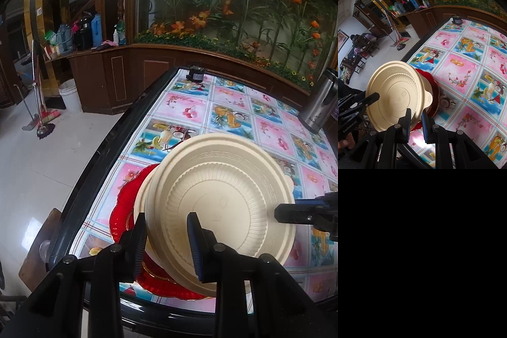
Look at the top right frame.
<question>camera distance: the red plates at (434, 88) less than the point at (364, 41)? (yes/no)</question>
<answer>Yes</answer>
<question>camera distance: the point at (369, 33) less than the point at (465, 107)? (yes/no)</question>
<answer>No</answer>
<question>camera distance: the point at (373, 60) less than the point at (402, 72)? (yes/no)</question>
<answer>No</answer>
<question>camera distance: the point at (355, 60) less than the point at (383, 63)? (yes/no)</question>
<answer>No</answer>
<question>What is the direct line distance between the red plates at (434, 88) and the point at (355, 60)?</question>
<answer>Roughly 3.71 meters in a straight line.</answer>
